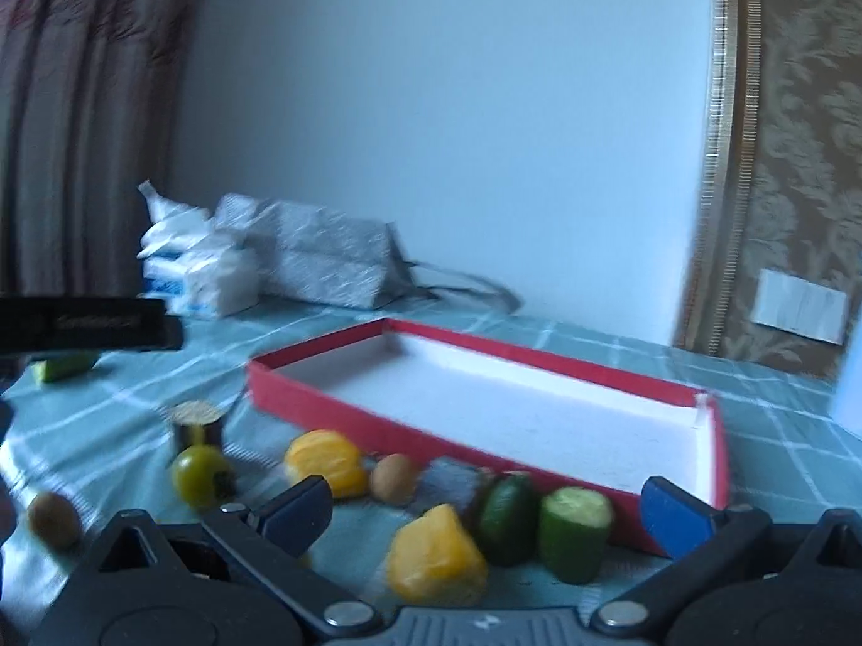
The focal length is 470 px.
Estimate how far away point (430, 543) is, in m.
0.176
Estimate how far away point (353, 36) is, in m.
0.764
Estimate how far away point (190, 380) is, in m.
0.327
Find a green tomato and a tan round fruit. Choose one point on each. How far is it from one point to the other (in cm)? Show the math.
Green tomato: pixel (200, 471), depth ≈ 19.1 cm
Tan round fruit: pixel (392, 477), depth ≈ 23.1 cm
Gap across the image ≈ 9.0 cm
Depth gap = 23.1 − 19.1 = 4.0 cm
Distance = √(gap across the image² + depth gap²) = √(9.0² + 4.0²) = 9.8 cm
